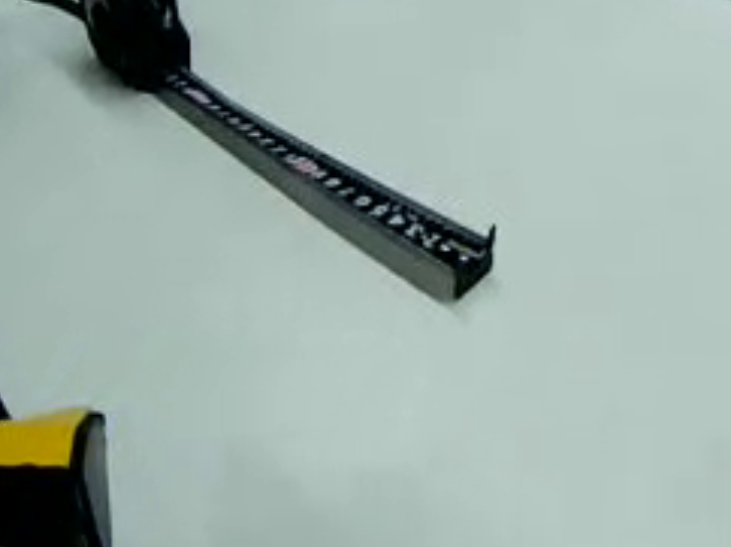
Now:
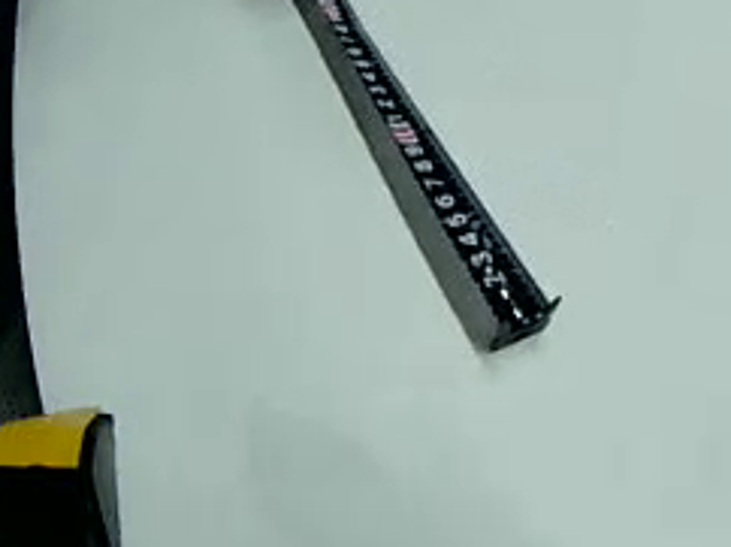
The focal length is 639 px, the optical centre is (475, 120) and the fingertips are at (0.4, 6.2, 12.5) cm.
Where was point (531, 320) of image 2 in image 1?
[477, 259]
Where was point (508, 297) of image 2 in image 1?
[450, 248]
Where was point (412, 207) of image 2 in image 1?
[333, 216]
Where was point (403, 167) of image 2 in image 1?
[314, 190]
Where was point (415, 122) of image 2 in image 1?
[309, 154]
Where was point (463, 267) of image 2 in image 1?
[401, 242]
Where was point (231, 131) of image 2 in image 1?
[145, 213]
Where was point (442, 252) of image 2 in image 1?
[375, 239]
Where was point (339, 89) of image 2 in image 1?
[231, 153]
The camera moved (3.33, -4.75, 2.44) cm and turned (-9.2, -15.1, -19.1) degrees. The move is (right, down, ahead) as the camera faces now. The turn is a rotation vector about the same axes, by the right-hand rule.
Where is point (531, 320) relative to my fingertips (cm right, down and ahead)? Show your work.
Match in image 1: (477, 259)
Lens distortion: small
Without the rotation = (477, 259) rotated by (9.2, 15.1, 19.1) degrees = (615, 179)
Disparity in y = 179 − 320 = -141 px
Pixels from centre = 179 − 120 = 59 px
Depth = (focal length × move down − pixels from centre × move ahead) ÷ disparity = (639 × (-4.75) − 59 × 2.44) ÷ (-141) = (-3035.25 − 143.96) ÷ (-141) = -3179.21 ÷ (-141) = 22.5 cm
Right of the camera ≈ 2.1 cm
Down from the camera ≈ 7.4 cm
Offset = (right, down, depth) − fingertips = (2.1, 7.4, 22.5) − (0.4, 6.2, 12.5) = (1.7, 1.2, 10.0) cm
Would the fingertips close on that exact spot? no
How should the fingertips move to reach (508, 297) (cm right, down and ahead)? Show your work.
Match in image 1: (450, 248)
Lens distortion: small
Without the rotation = (450, 248) rotated by (9.2, 15.1, 19.1) degrees = (593, 159)
Disparity in y = 159 − 297 = -138 px
Pixels from centre = 159 − 120 = 39 px
Depth = (focal length × move down − pixels from centre × move ahead) ÷ disparity = (639 × (-4.75) − 39 × 2.44) ÷ (-138) = (-3035.25 − 95.16) ÷ (-138) = -3130.41 ÷ (-138) = 22.7 cm
Right of the camera ≈ 1.2 cm
Down from the camera ≈ 6.5 cm
Offset = (right, down, depth) − fingertips = (1.2, 6.5, 22.7) − (0.4, 6.2, 12.5) = (0.8, 0.3, 10.2) cm
Would the fingertips close on that exact spot? no
